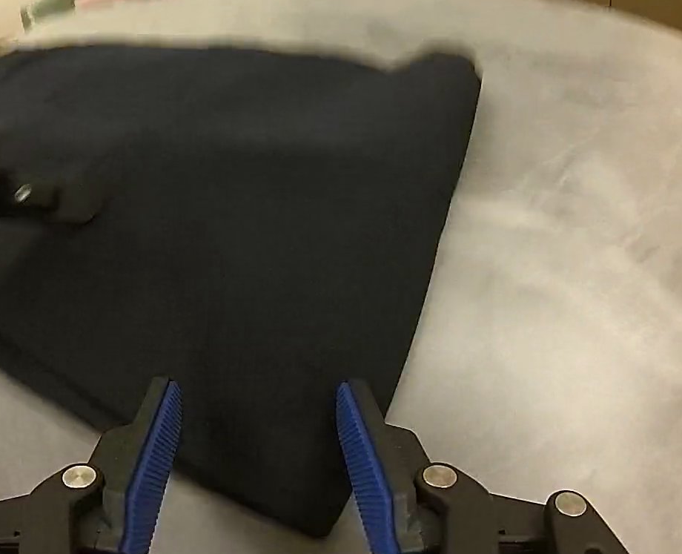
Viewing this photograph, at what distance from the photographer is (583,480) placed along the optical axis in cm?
12.5

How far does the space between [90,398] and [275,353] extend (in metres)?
0.067

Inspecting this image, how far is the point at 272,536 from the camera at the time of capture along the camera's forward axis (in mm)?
114

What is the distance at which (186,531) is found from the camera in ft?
0.373

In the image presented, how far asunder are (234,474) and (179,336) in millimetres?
53

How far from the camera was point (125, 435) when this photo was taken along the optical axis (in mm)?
85

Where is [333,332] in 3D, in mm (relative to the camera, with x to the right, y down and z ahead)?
(-2, 19, 152)

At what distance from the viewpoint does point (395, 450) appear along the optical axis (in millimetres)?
92

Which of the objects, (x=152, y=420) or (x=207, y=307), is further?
(x=207, y=307)

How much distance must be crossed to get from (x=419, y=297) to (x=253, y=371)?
0.219 ft

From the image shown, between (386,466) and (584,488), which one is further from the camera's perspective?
(584,488)

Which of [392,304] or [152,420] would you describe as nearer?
[152,420]

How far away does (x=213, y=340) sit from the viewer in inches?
5.81

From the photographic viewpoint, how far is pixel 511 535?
7.1 cm

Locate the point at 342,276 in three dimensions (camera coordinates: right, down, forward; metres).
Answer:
(0.000, 0.000, 0.165)

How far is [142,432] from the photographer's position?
8.6cm

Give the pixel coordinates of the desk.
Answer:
[627,251]
